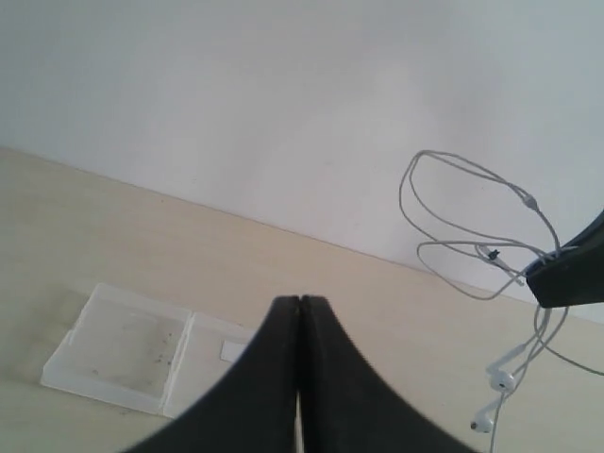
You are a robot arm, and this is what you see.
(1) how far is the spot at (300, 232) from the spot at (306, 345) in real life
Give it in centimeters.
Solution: about 63.2 centimeters
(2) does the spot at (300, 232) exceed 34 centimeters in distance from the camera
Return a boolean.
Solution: true
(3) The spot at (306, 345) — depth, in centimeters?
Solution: about 9.4 centimeters
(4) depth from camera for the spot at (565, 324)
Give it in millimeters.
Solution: about 792 millimeters
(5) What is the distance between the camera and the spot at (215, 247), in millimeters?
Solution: about 614 millimeters
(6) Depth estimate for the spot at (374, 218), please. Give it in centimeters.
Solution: about 71.8 centimeters
